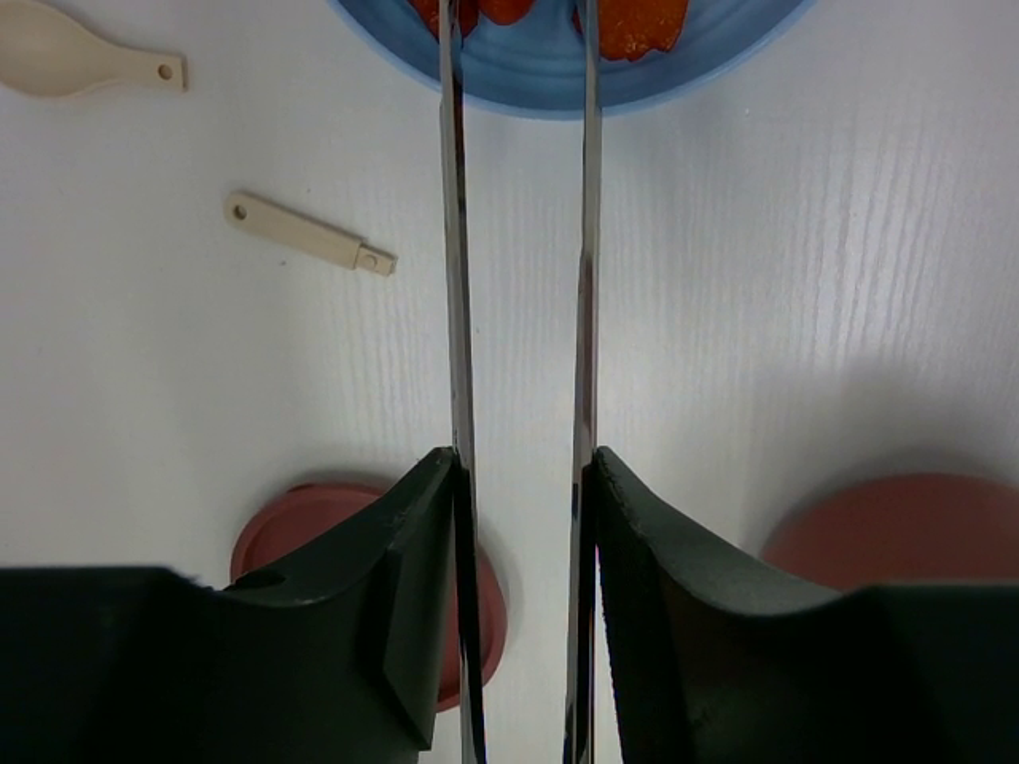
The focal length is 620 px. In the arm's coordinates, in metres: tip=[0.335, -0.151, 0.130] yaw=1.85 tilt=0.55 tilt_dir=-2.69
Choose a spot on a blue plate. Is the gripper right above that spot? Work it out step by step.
Blue plate: pixel (521, 67)
Where the gripper would land: (555, 337)
Offset right in the image ≈ -0.011 m
Offset up in the image ≈ 0.100 m
Image right, in the arm's axes = (cos(yaw), sin(yaw)) = (cos(1.85), sin(1.85)) = (-0.276, 0.961)
Image up, in the arm's axes = (-sin(yaw), cos(yaw)) = (-0.961, -0.276)
Move = offset right · image right + offset up · image up = -0.011 · (-0.276, 0.961) + 0.100 · (-0.961, -0.276) = (-0.093, -0.038) m
New position = tip + move = (0.335, -0.151) + (-0.093, -0.038) = (0.242, -0.189) m
Distance to move = √((-0.093)² + (-0.038)²) = 0.100 m
Lined up (within 0.02 m)? 0.100 ≥ 0.02, so no
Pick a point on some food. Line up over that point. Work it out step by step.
Food: pixel (634, 27)
Where the gripper would land: (555, 337)
Offset right in the image ≈ 0.026 m
Offset up in the image ≈ 0.109 m
Image right, in the arm's axes = (cos(yaw), sin(yaw)) = (cos(1.85), sin(1.85)) = (-0.276, 0.961)
Image up, in the arm's axes = (-sin(yaw), cos(yaw)) = (-0.961, -0.276)
Move = offset right · image right + offset up · image up = 0.026 · (-0.276, 0.961) + 0.109 · (-0.961, -0.276) = (-0.112, -0.005) m
New position = tip + move = (0.335, -0.151) + (-0.112, -0.005) = (0.223, -0.156) m
Distance to move = √((-0.112)² + (-0.005)²) = 0.112 m
Lined up to begin with (within 0.02 m)? 0.112 ≥ 0.02, so no
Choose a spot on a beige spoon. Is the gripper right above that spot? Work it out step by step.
Beige spoon: pixel (51, 56)
Where the gripper would land: (555, 337)
Offset right in the image ≈ -0.189 m
Offset up in the image ≈ 0.109 m
Image right, in the arm's axes = (cos(yaw), sin(yaw)) = (cos(1.85), sin(1.85)) = (-0.276, 0.961)
Image up, in the arm's axes = (-sin(yaw), cos(yaw)) = (-0.961, -0.276)
Move = offset right · image right + offset up · image up = -0.189 · (-0.276, 0.961) + 0.109 · (-0.961, -0.276) = (-0.053, -0.212) m
New position = tip + move = (0.335, -0.151) + (-0.053, -0.212) = (0.282, -0.363) m
Distance to move = √((-0.053)² + (-0.212)²) = 0.219 m
Lined up (within 0.02 m)? 0.219 ≥ 0.02, so no
